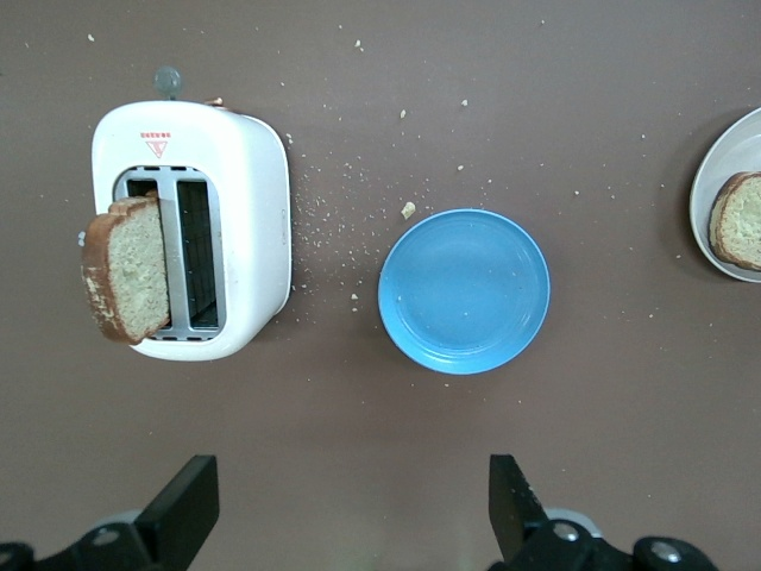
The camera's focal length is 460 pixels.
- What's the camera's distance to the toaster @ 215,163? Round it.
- The toaster @ 215,163 lies at roughly 37 cm from the camera.
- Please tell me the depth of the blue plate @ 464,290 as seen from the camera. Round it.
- From the lens, the blue plate @ 464,290 is about 55 cm away.
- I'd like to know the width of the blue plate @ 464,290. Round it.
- From the image, the width of the blue plate @ 464,290 is estimated at 20 cm.
